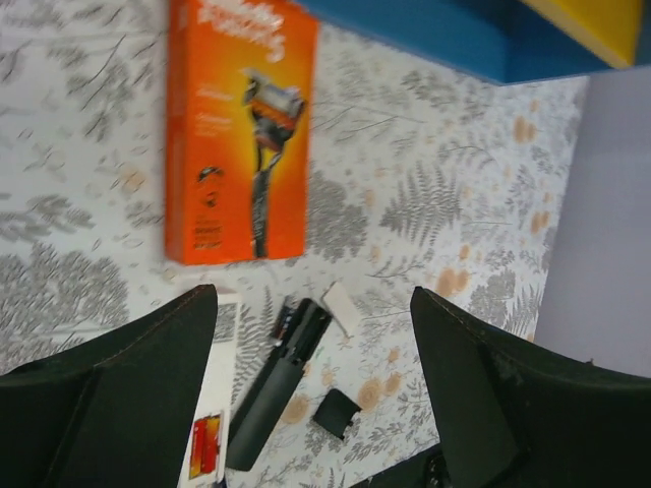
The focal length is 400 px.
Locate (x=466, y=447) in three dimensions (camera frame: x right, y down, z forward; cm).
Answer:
(3.6, 4.8, 9.6)

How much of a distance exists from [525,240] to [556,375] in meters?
0.664

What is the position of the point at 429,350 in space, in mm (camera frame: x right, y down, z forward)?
(35, 32, 126)

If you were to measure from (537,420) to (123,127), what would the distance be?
0.248 meters

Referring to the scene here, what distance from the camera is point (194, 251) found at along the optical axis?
25.1 cm

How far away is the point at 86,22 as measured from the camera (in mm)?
214

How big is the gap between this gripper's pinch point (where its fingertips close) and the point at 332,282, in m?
0.225

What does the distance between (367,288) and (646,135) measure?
25.54 inches

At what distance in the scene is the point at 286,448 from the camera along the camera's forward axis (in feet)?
1.211

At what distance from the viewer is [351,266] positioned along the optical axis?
38.7cm

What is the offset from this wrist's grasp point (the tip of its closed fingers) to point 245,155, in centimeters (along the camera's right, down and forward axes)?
(-4.6, -8.0, 11.6)

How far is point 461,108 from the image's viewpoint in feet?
1.529

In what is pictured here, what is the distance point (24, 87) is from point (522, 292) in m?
0.722

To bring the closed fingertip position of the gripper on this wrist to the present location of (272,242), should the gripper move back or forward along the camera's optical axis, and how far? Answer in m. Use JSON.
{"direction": "forward", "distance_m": 0.141}

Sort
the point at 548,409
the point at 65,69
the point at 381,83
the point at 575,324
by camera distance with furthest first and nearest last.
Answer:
1. the point at 575,324
2. the point at 381,83
3. the point at 65,69
4. the point at 548,409

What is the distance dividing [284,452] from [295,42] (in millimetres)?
348

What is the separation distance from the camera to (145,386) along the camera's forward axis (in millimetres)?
90

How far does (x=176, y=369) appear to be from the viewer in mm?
109

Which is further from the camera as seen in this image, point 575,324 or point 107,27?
point 575,324

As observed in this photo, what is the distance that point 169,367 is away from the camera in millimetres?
103

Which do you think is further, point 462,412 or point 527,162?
point 527,162

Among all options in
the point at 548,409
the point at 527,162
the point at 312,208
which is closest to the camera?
the point at 548,409

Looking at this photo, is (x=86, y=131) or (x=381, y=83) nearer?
(x=86, y=131)

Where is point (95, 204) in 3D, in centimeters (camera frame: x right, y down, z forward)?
(-13.0, -2.5, 23.1)

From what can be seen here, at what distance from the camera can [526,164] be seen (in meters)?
0.612

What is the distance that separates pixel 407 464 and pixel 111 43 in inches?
21.92

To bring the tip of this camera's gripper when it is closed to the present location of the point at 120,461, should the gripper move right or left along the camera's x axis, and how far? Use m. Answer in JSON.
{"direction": "left", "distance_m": 0.038}
